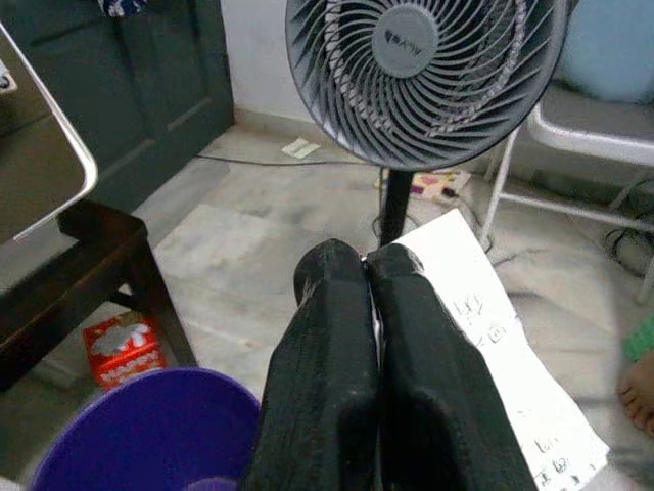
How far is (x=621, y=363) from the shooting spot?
90.3cm

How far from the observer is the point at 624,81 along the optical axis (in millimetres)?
945

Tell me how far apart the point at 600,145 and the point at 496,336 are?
92.3 centimetres

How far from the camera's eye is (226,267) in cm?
108.0

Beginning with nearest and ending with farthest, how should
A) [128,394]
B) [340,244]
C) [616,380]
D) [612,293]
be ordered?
1. [340,244]
2. [128,394]
3. [616,380]
4. [612,293]

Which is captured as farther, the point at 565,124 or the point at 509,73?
the point at 565,124

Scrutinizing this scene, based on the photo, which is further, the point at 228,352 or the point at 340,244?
the point at 228,352

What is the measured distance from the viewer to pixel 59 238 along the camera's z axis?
1.741ft

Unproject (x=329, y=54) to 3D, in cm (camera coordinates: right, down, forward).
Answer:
(0.6, -20.2, 43.7)

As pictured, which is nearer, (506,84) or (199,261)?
(506,84)

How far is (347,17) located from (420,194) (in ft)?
3.057

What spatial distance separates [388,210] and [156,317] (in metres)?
0.414

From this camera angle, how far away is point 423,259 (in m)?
0.117

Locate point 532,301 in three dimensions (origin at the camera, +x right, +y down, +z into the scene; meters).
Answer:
(0.516, 0.139, 1.017)

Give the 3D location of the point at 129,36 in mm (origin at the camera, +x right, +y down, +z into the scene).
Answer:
(-503, -539, 1064)

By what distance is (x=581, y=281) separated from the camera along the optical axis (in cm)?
106.4

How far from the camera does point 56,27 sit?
0.891 metres

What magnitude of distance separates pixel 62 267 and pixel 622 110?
1.129m

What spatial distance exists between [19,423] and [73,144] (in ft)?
2.147

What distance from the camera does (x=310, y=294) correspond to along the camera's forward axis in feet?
0.248

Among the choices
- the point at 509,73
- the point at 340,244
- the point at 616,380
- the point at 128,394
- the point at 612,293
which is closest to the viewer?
the point at 340,244

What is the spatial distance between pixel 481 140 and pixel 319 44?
7.70 inches

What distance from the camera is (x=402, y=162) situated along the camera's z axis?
0.458 m
